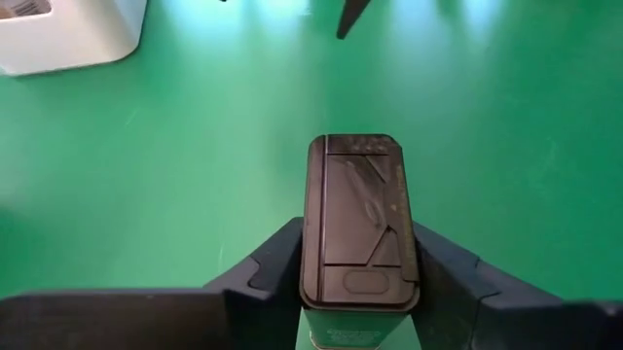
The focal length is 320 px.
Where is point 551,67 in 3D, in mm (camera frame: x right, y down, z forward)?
(197, -92, 259)

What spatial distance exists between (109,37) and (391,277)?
31.3 centimetres

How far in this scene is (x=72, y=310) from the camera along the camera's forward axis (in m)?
0.035

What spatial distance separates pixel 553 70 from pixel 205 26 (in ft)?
1.042

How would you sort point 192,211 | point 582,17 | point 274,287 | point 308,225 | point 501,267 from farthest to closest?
point 582,17
point 192,211
point 501,267
point 308,225
point 274,287

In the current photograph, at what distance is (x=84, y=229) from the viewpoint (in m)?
0.195

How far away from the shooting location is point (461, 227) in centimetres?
18.5

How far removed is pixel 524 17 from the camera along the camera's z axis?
0.985 ft

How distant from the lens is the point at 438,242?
84 mm

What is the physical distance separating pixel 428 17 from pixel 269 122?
0.197m

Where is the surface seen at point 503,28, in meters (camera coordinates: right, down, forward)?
(0.177, -0.140, 0.291)

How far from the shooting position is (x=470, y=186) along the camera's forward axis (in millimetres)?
200

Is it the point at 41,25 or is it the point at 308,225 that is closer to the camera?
the point at 308,225

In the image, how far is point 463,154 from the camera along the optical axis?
0.705ft

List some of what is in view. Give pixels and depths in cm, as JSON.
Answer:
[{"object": "green tin", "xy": [359, 233], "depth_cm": 8.5}]

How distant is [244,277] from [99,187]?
199mm

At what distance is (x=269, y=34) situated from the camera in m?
0.302

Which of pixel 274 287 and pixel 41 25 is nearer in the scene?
pixel 274 287
